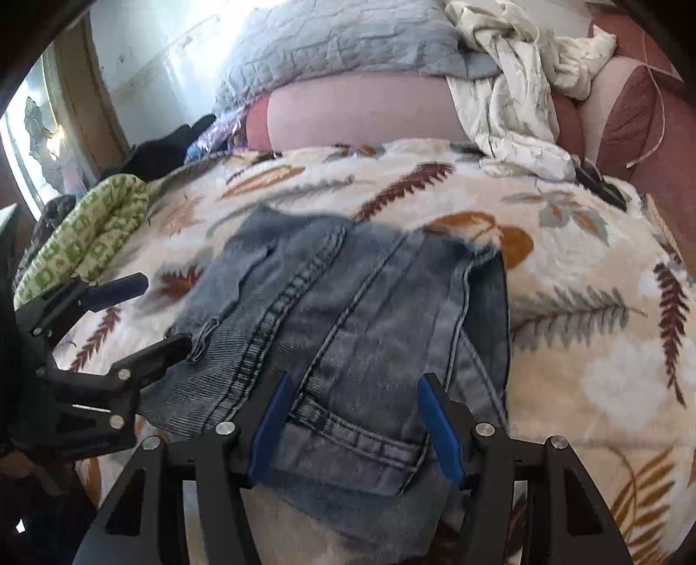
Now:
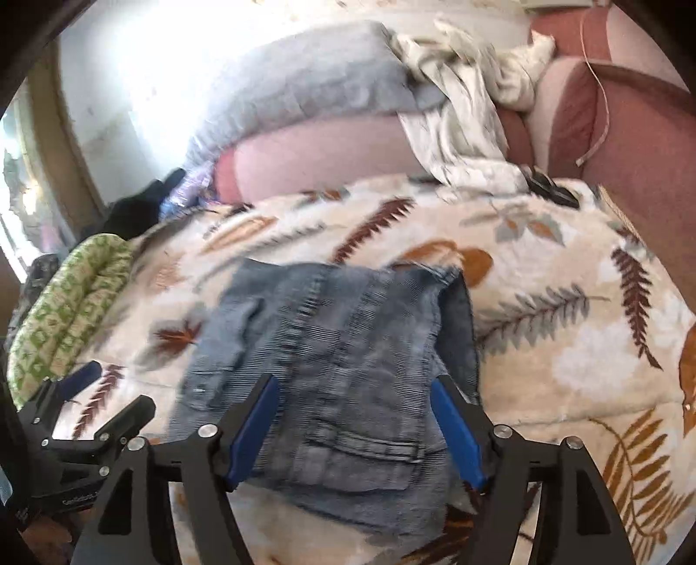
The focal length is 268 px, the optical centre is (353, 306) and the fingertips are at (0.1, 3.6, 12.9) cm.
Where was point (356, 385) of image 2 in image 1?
[360, 355]
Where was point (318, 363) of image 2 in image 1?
[319, 322]
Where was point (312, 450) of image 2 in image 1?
[290, 429]
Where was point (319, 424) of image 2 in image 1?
[305, 398]
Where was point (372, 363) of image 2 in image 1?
[383, 332]
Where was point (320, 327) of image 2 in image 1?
[331, 283]
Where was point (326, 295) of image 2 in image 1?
[344, 250]
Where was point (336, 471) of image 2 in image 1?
[316, 460]
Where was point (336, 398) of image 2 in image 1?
[333, 368]
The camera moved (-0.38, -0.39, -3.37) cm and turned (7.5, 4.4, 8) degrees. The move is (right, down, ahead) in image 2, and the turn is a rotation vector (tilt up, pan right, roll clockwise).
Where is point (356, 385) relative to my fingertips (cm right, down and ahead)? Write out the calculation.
Match in image 1: (360, 355)
Lens distortion: too large to triangulate
Estimated depth ≈ 16.4 cm
Right of the camera ≈ 0.2 cm
Down from the camera ≈ 5.0 cm
Offset = (right, down, depth) − fingertips = (0.2, 5.0, 16.4) − (0.1, 3.6, 12.9) = (0.1, 1.4, 3.5) cm
Between the fingers? no
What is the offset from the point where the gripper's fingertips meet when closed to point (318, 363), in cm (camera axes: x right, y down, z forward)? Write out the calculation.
Match in image 1: (319, 322)
Lens distortion: small
With the camera's turn undone = (319, 322) rotated by (-7.5, -4.4, -8) degrees = (302, 364)
Shift in x = 302 − 318 = -16 px
Pixels from centre = 302 − 353 = -51 px
Depth = (focal length × move right − pixels from centre × move ahead) / shift = (268 × (-0.38) − (-51) × (-3.37)) / (-16) = (-101.84 − 171.87) / (-16) = -273.71 / (-16) = 17.1 cm
Right of the camera = (x − centre x) × depth / focal length = (318 − 353) × 17.1 / 268 = -2.2 cm
Down from the camera = (y − centre y) × depth / focal length = (363 − 306) × 17.1 / 268 = 3.6 cm
Offset = (right, down, depth) − fingertips = (-2.2, 3.6, 17.1) − (0.1, 3.6, 12.9) = (-2.3, 0.0, 4.2) cm
Between the fingers? no
